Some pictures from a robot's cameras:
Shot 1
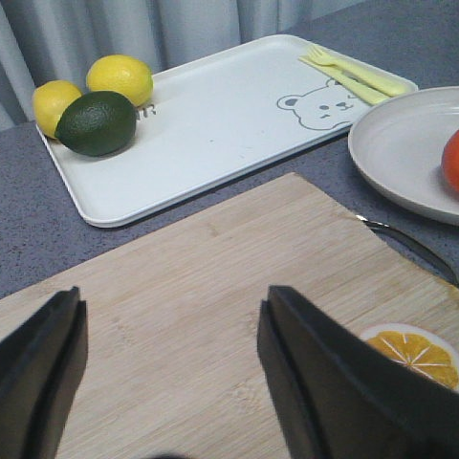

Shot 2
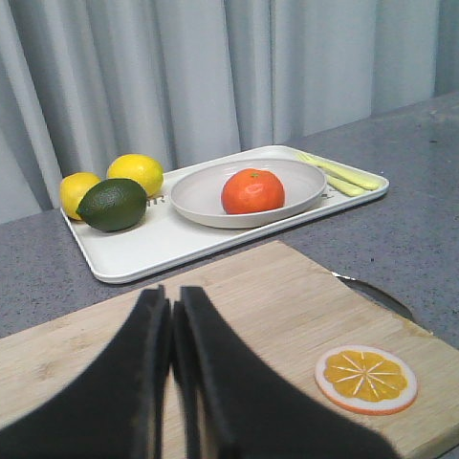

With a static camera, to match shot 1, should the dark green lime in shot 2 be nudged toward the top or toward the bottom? toward the top
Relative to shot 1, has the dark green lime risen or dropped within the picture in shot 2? dropped
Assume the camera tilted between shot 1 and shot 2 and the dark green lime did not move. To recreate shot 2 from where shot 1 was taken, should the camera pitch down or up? up
